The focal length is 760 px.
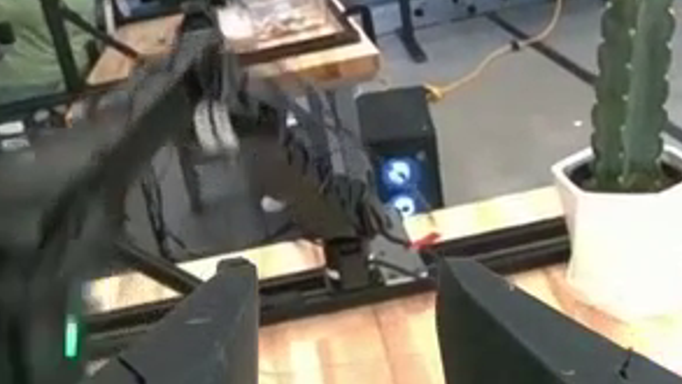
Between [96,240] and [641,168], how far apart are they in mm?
557

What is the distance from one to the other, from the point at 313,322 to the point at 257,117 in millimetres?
358

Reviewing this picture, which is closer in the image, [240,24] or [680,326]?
[680,326]

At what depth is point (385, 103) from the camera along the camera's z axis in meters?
2.466

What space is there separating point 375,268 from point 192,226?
2054 millimetres

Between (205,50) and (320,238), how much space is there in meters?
0.338

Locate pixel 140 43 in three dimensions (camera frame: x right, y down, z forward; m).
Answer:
(-0.582, -0.432, 2.152)

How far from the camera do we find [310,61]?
71.97 inches

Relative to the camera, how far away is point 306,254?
987 mm

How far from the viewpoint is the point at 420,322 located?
84.4 cm

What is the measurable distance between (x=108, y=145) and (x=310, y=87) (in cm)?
131.2

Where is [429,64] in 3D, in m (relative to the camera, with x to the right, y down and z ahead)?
(0.481, -0.711, 4.221)

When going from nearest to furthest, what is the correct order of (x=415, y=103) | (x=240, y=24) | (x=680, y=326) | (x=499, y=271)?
(x=680, y=326) → (x=499, y=271) → (x=240, y=24) → (x=415, y=103)

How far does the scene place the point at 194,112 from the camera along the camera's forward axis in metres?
0.520

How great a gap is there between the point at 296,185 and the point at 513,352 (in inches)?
24.39

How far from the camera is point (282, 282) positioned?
932 millimetres

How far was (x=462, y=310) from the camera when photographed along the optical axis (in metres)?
0.097

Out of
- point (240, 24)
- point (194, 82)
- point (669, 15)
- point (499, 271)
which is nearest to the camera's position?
point (194, 82)

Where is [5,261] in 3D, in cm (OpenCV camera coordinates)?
(-15.9, 3.3, 34.9)

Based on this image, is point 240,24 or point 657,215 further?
point 240,24

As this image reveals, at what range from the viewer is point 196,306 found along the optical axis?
0.088m

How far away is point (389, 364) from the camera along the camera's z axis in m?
0.788

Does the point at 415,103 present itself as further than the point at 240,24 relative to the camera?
Yes
